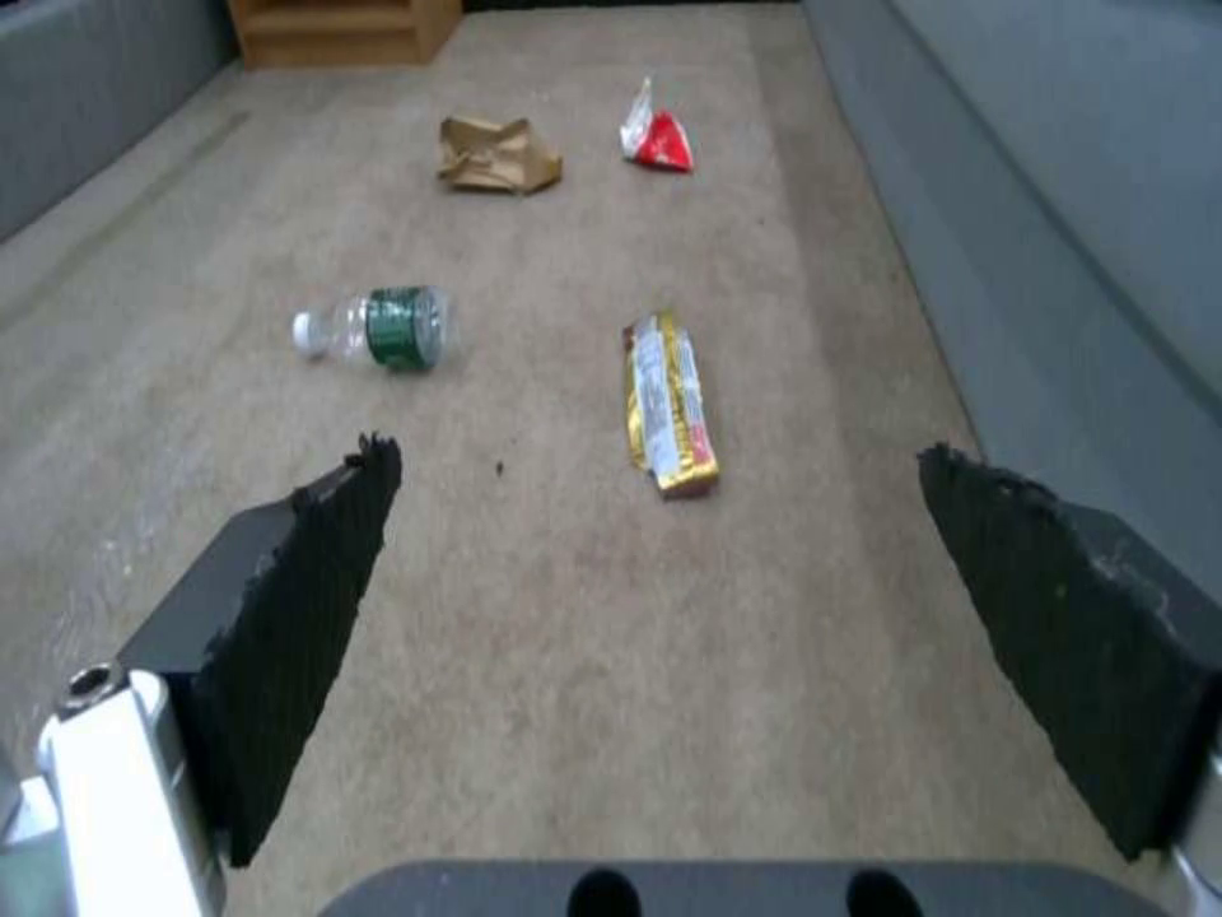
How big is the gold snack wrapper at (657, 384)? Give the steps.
True span ~ 18.0 cm
Opposite edges: (643, 318), (682, 496)
Span in pixels = sqrt((682 - 643)**2 + (496 - 318)**2) = 182 px
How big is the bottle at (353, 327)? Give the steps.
True span ~ 16.6 cm
Opposite edges: (293, 327), (447, 327)
Span in pixels = 447 - 293 = 154 px
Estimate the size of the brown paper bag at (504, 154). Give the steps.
True span ~ 17.0 cm
Opposite edges: (442, 151), (560, 158)
Span in pixels = sqrt((560 - 442)**2 + (158 - 151)**2) = 118 px
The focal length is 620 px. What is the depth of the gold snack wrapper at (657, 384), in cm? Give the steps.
Depth = focal length * true span / span in pixels = 620 * 18.0 / 182 = 61.3 cm
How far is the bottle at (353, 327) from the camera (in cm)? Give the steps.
Depth = focal length * true span / span in pixels = 620 * 16.6 / 154 = 66.8 cm
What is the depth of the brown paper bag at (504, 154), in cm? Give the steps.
Depth = focal length * true span / span in pixels = 620 * 17.0 / 118 = 89.3 cm
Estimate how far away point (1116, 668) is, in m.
0.080
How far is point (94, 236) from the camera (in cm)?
88.3
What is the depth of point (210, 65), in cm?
127.2
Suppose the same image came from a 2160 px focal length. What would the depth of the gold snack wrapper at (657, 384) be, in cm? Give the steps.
Depth = focal length * true span / span in pixels = 2160 * 18.0 / 182 = 213.6 cm
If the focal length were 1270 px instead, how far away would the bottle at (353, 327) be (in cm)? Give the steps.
Depth = focal length * true span / span in pixels = 1270 * 16.6 / 154 = 136.9 cm
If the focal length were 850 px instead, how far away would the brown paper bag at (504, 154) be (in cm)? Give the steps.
Depth = focal length * true span / span in pixels = 850 * 17.0 / 118 = 122.5 cm
